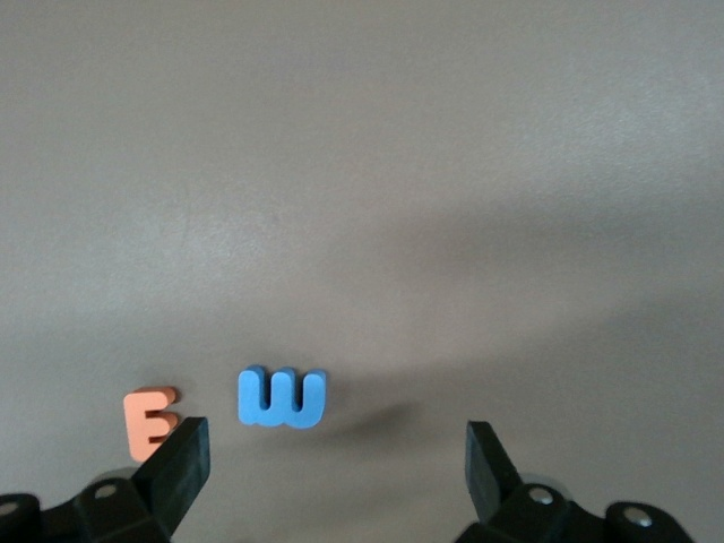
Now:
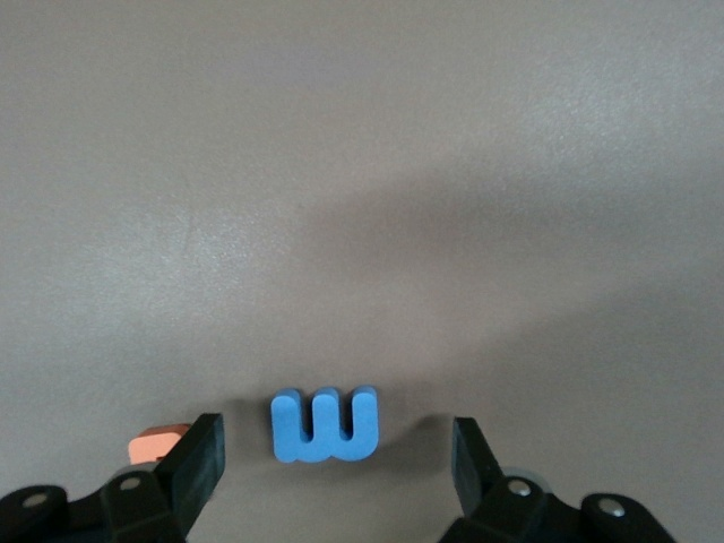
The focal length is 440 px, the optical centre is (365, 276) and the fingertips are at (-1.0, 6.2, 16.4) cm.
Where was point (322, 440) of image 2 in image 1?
[277, 409]
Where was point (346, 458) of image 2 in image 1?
[295, 426]
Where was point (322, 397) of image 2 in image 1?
[280, 375]
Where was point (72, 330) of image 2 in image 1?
[87, 303]
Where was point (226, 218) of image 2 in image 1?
[216, 223]
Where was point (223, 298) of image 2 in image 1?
[208, 287]
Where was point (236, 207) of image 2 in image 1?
[225, 215]
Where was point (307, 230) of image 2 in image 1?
[280, 238]
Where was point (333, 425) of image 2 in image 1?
[287, 398]
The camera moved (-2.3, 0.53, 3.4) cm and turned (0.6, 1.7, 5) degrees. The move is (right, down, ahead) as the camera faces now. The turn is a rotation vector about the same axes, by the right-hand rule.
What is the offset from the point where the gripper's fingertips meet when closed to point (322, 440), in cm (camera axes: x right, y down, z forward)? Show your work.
Same point in image 1: (277, 409)
Lens distortion: small
Corrected for the turn = (277, 409) rotated by (-0.6, -1.7, -5) degrees = (275, 423)
Shift in x = 275 - 322 = -47 px
Pixels from centre = 275 - 365 = -90 px
Depth = (focal length * move right - pixels from centre * move ahead) / shift = (440 * (-2.3) - (-90) * 3.4) / (-47) = (-1012 - (-306)) / (-47) = -706 / (-47) = 15.0 cm
Right of the camera = (x - centre x) * depth / focal length = (322 - 365) * 15.0 / 440 = -1.5 cm
Down from the camera = (y - centre y) * depth / focal length = (440 - 276) * 15.0 / 440 = 5.6 cm
From the fingertips = (right, down, depth) - fingertips = (-1.5, 5.6, 15.0) - (-1.0, 6.2, 16.4) = (-0.5, -0.6, -1.4) cm
Between the fingers? yes
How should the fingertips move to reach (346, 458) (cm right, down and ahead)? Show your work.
Same point in image 1: (295, 426)
Lens distortion: small
Corrected for the turn = (295, 426) rotated by (-0.6, -1.7, -5) degrees = (295, 438)
Shift in x = 295 - 346 = -51 px
Pixels from centre = 295 - 365 = -70 px
Depth = (focal length * move right - pixels from centre * move ahead) / shift = (440 * (-2.3) - (-70) * 3.4) / (-51) = (-1012 - (-238)) / (-51) = -774 / (-51) = 15.2 cm
Right of the camera = (x - centre x) * depth / focal length = (346 - 365) * 15.2 / 440 = -0.7 cm
Down from the camera = (y - centre y) * depth / focal length = (458 - 276) * 15.2 / 440 = 6.3 cm
From the fingertips = (right, down, depth) - fingertips = (-0.7, 6.3, 15.2) - (-1.0, 6.2, 16.4) = (0.3, 0.1, -1.2) cm
Between the fingers? yes
